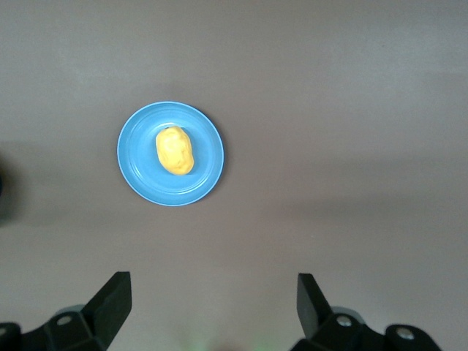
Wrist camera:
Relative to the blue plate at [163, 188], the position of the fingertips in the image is lower.
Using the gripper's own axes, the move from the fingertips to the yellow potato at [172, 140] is 9.6 centimeters to the left, 8.3 centimeters up and 34.3 centimeters forward.
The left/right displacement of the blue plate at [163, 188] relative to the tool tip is 12.8 centimeters to the left.
